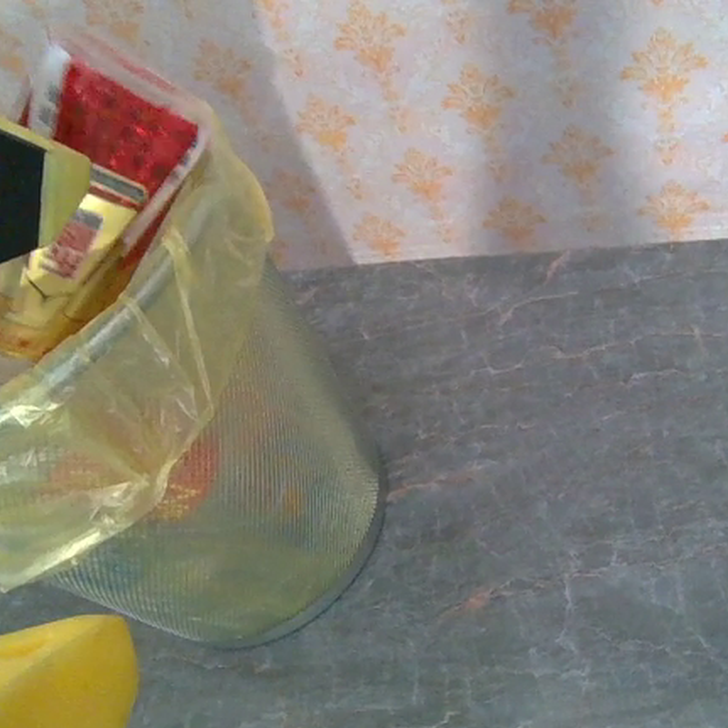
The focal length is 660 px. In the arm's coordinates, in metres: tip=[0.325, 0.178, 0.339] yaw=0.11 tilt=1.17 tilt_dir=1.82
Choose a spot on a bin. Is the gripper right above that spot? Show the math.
Bin: at (178, 472)
Spot straight below the gripper: below the picture
Error right in the picture ≈ -0.182 m
Error up in the picture ≈ 0.141 m
Picture right, in the arm's axes = (cos(yaw), sin(yaw)) = (cos(0.11), sin(0.11)) = (0.994, 0.110)
Picture up, in the arm's axes = (-sin(yaw), cos(yaw)) = (-0.110, 0.994)
Move = error right × picture right + error up × picture up = -0.182 × (0.994, 0.110) + 0.141 × (-0.110, 0.994) = (-0.196, 0.120) m
Target = tip + move = (0.325, 0.178) + (-0.196, 0.120) = (0.129, 0.298) m
Distance to move = √((-0.196)² + 0.120²) = 0.230 m
Lined up (within 0.02 m)? 0.230 ≥ 0.02, so no
